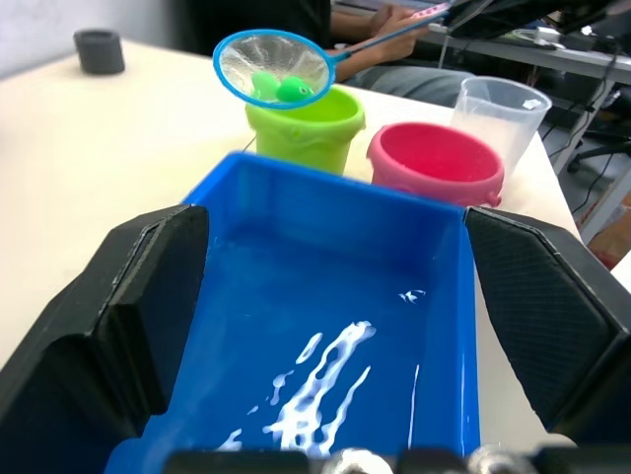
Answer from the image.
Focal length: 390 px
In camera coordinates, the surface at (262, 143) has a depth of 34.6 cm.
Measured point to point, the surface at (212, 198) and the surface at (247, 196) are 4.5 cm apart.
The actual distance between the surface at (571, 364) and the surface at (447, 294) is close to 18.6 cm.
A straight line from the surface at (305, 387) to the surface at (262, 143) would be 21.3 cm long.
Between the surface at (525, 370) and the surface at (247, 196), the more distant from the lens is the surface at (247, 196).
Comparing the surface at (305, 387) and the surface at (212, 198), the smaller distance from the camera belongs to the surface at (305, 387).
